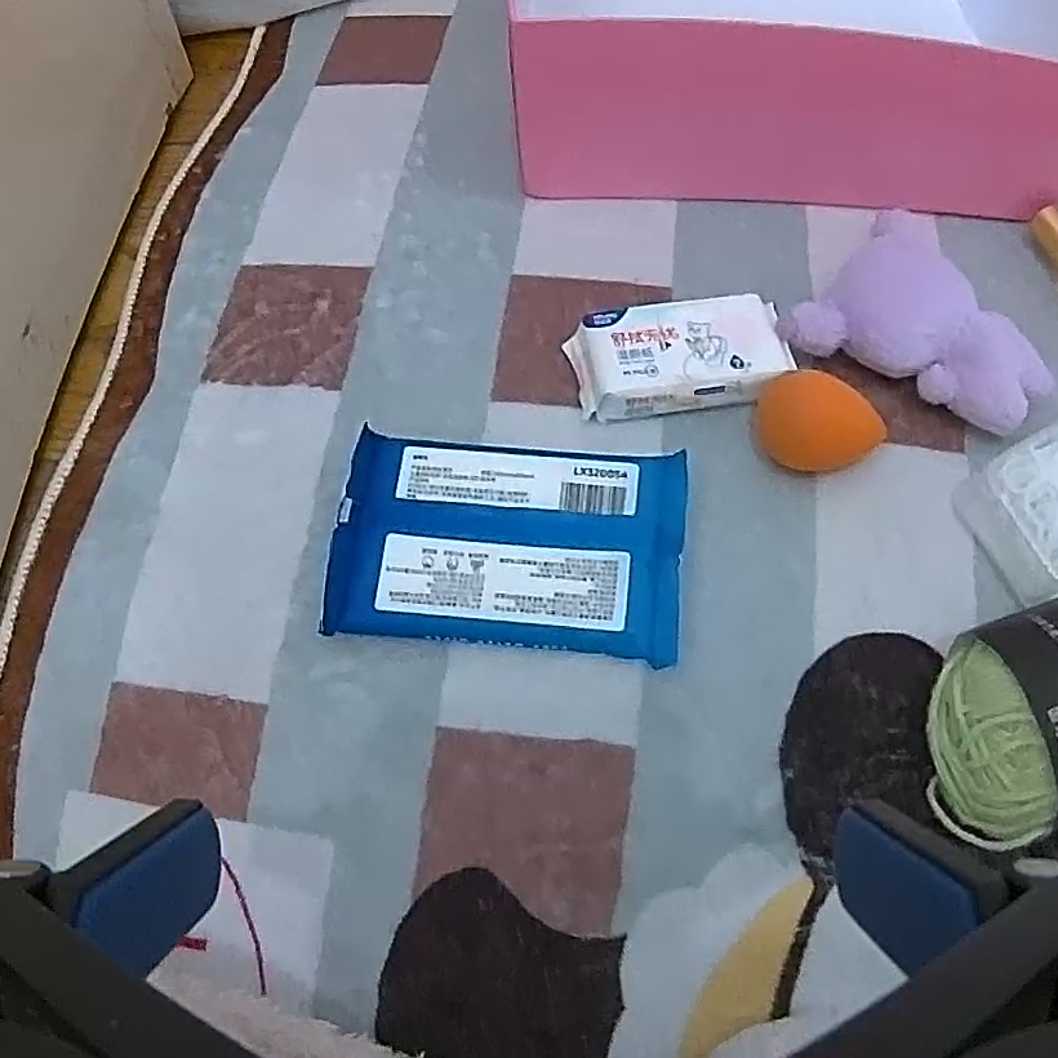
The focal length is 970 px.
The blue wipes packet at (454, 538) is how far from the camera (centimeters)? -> roughly 34.7 cm
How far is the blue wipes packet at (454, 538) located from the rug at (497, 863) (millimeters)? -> roughly 116 mm
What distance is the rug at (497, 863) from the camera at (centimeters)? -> roughly 31.8 cm
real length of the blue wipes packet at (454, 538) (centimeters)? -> roughly 12.6 cm
